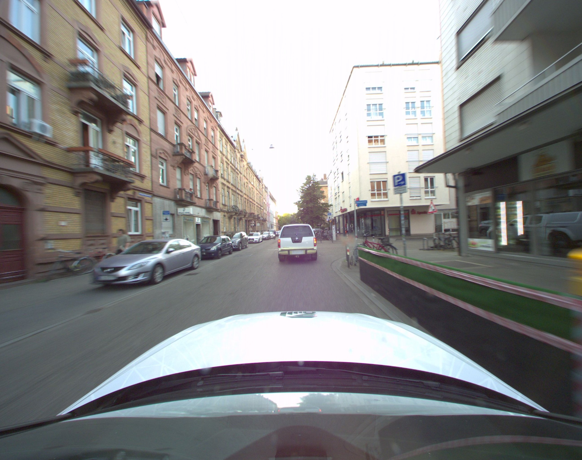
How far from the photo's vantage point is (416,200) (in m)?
22.4

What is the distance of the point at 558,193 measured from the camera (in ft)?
29.2

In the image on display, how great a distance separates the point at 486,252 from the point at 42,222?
1643 centimetres

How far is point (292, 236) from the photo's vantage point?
9603 mm

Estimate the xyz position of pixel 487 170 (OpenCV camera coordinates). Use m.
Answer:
(6.97, -2.10, 7.91)

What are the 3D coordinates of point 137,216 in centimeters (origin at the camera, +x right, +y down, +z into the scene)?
(-974, -76, 1350)

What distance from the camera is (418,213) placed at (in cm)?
2476

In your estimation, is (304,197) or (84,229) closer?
(84,229)

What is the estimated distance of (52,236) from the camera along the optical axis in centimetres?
837

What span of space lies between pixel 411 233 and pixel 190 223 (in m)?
23.5

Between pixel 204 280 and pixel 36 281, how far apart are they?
20.5 ft

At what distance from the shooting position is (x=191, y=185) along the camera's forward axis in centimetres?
2064

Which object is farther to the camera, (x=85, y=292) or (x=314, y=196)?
(x=314, y=196)

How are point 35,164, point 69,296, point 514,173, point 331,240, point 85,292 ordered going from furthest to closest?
point 331,240 > point 35,164 > point 514,173 > point 85,292 > point 69,296

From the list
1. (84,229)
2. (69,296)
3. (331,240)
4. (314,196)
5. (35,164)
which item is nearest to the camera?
(69,296)

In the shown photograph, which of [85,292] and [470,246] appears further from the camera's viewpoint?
[470,246]

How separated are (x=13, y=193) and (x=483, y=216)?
38.9 m

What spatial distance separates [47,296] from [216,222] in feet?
71.3

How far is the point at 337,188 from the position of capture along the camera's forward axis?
33.5m

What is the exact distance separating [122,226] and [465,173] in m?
16.4

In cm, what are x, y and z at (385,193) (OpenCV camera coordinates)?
(1020, -386, 2457)

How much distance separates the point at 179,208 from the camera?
1737 centimetres

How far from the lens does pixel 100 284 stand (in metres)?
6.63
